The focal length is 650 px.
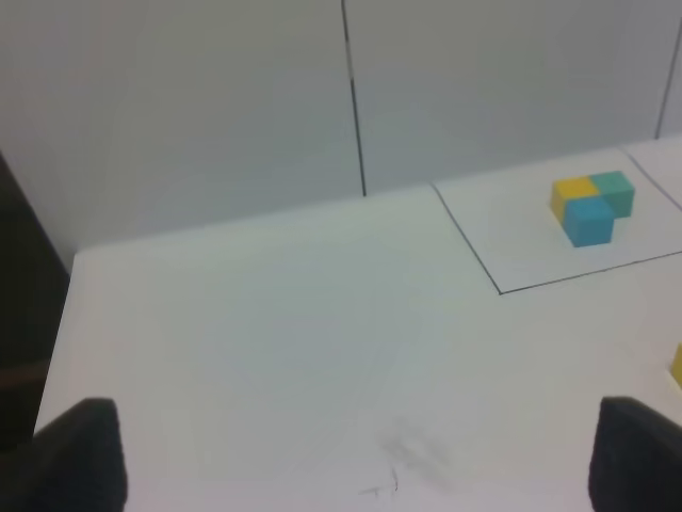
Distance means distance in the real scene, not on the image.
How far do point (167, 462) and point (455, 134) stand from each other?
477mm

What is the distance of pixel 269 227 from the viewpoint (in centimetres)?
77.5

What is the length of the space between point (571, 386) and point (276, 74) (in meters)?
0.416

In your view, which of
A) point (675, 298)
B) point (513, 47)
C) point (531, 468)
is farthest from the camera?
point (513, 47)

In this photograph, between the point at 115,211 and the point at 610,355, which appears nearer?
the point at 610,355

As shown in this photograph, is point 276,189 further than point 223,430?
Yes

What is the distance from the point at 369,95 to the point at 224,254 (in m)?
0.243

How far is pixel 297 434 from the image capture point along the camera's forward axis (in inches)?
21.45

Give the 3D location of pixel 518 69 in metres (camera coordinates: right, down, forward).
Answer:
(0.199, -0.204, 0.729)

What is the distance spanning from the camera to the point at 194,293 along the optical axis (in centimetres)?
70.1

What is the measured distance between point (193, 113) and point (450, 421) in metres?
0.406

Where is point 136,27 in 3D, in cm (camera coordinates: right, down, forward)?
(-19.3, -21.4, 62.1)

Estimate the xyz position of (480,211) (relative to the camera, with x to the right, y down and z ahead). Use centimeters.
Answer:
(16.2, -4.7, 75.1)

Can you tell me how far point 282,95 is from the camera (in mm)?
693

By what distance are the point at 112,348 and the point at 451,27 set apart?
1.569 feet

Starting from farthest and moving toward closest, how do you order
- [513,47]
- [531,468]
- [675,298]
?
[513,47], [675,298], [531,468]

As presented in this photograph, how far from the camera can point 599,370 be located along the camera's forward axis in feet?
1.832

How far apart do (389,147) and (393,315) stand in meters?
0.223

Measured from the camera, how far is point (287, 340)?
0.630 m

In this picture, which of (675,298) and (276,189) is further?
(276,189)

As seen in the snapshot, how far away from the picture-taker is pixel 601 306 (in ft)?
2.016

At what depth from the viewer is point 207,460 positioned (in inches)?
21.16

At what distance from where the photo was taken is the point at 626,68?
750mm
